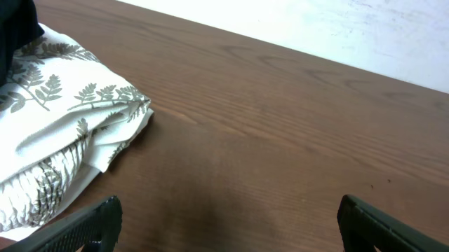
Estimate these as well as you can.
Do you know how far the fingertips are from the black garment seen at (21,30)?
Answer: 7.3 inches.
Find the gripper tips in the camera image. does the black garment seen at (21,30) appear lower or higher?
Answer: Higher.
